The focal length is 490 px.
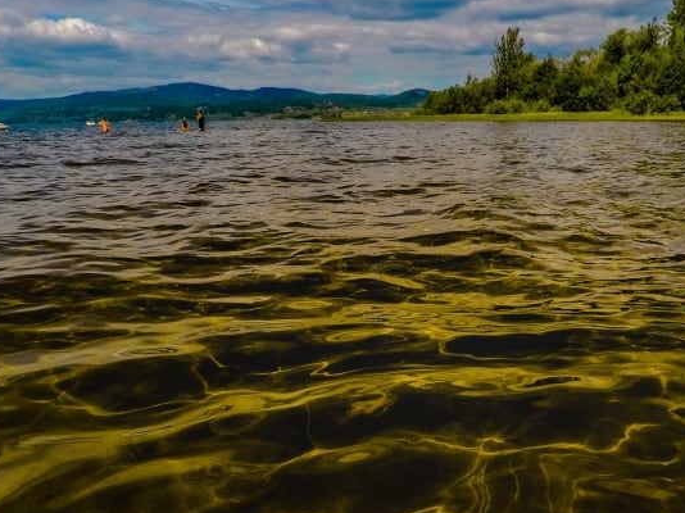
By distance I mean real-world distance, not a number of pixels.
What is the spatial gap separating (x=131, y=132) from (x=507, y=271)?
69.6 m

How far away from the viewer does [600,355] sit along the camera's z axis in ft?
12.8

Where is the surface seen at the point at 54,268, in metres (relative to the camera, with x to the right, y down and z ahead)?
(-3.85, 0.18, 7.01)

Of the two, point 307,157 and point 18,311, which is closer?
point 18,311

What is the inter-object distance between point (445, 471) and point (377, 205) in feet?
30.0

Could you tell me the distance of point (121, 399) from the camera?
3748mm

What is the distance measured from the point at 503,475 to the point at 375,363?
1.58 m

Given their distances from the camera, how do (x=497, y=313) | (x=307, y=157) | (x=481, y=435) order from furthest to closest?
(x=307, y=157)
(x=497, y=313)
(x=481, y=435)

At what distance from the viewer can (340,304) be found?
18.1 ft

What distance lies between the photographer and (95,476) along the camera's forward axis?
2879mm

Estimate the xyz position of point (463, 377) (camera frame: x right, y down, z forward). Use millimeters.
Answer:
(945, 939, 3719)

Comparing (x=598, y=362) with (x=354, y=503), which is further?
(x=598, y=362)

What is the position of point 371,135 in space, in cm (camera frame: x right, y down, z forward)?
(309, -1222, 5096)

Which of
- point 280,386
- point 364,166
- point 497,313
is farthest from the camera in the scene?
point 364,166

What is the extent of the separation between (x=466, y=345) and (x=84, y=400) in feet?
10.0

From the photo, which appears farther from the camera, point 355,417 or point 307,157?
point 307,157

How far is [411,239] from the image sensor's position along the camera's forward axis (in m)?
8.21

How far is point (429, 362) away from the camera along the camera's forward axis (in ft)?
13.2

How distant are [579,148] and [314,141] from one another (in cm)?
2103

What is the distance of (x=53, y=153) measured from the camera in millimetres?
29927

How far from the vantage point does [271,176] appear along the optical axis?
1782 cm

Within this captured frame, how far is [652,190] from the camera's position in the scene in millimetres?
12277

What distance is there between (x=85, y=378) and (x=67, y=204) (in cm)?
957
